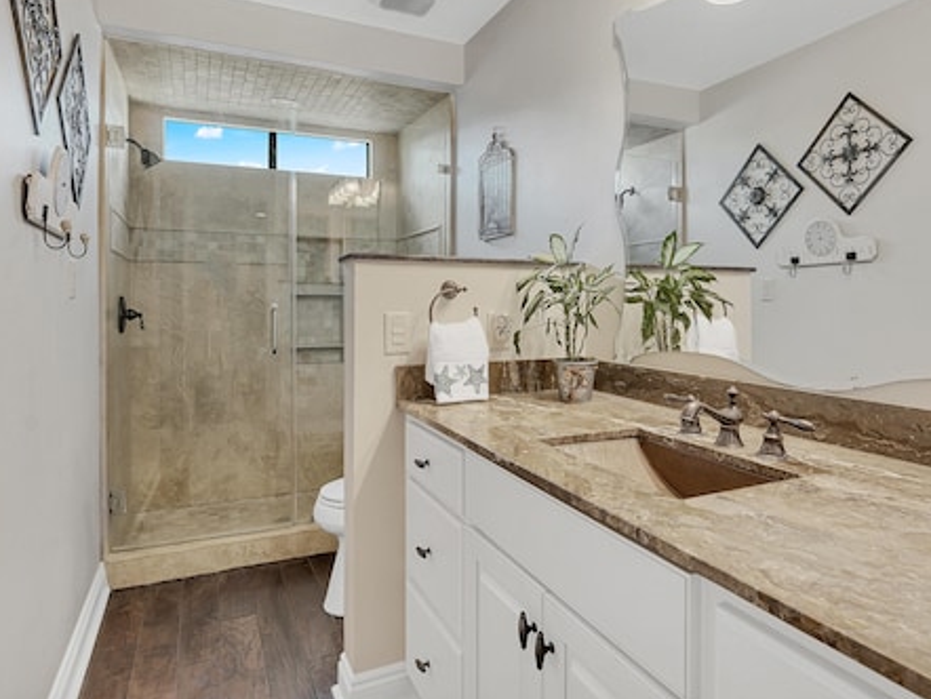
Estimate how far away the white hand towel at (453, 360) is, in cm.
173.5
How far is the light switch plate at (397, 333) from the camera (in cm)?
176.5
